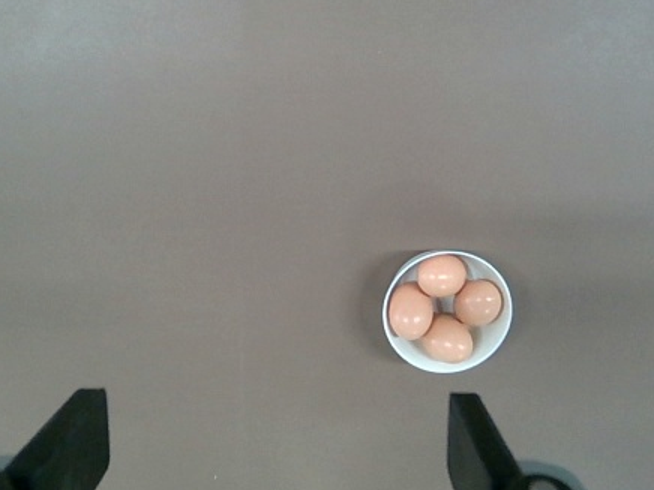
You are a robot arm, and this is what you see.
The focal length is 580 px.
### Check whether the width of the brown egg seen at 479,297 is under 1.7 cm. Yes or no?
no

### How much distance lies between the brown egg seen at 479,297 and the bowl seen at 489,334, point to point? [centimeters]
4.2 cm

